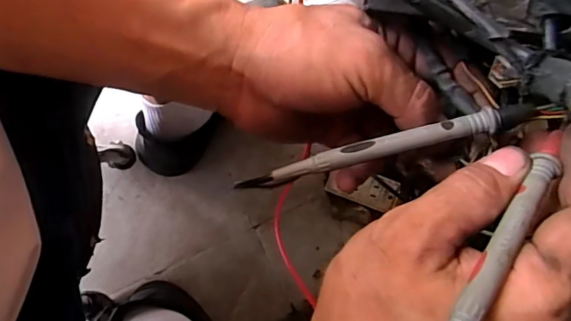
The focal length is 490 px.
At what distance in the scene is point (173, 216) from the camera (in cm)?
67.6

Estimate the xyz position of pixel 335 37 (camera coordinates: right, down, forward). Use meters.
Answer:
(0.024, -0.059, 0.235)

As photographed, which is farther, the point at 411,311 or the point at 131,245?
the point at 131,245

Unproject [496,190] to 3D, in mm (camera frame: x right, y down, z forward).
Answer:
(86, 12, 201)

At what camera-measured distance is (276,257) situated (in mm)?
668

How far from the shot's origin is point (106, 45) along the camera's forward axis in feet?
0.82

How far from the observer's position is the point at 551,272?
0.18 m

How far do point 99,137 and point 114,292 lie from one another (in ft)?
0.71

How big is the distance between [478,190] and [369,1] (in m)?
0.10

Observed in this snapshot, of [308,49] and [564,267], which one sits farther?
[308,49]

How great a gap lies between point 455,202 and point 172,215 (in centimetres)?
52.9

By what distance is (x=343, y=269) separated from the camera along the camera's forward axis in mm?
211

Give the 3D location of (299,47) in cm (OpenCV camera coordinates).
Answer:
(0.7, -5.3, 23.3)

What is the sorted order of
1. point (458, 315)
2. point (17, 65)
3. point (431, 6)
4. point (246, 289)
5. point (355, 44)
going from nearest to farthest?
point (458, 315), point (431, 6), point (355, 44), point (17, 65), point (246, 289)

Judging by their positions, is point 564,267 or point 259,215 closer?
point 564,267

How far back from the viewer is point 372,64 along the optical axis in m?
0.23

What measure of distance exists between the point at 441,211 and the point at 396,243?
0.073ft

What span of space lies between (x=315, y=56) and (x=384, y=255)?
0.10m

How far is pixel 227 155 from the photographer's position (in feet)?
2.25

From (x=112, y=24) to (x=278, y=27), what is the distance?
0.271ft

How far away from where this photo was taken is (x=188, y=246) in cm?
67.2

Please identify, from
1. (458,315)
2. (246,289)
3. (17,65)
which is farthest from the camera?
(246,289)

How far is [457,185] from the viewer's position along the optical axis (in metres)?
0.20
